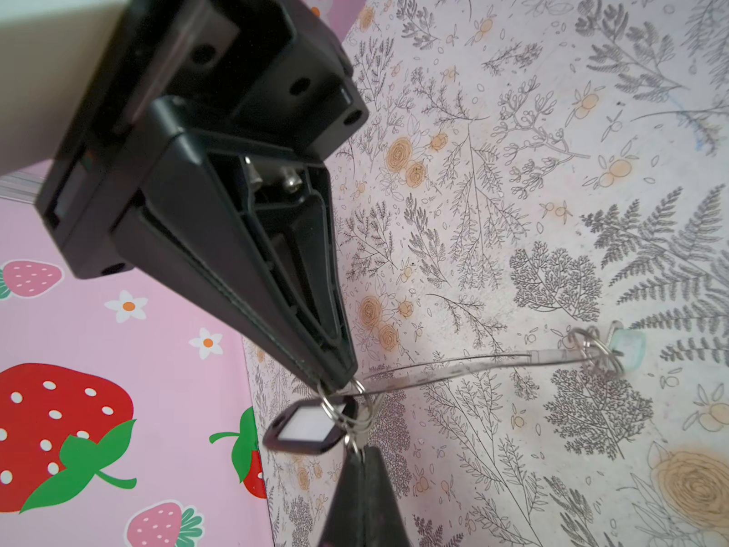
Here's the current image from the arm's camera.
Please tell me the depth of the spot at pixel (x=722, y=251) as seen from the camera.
~0.18 m
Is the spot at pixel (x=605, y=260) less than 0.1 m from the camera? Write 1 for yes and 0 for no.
0
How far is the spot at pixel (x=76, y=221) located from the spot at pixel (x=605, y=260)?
~0.29 m
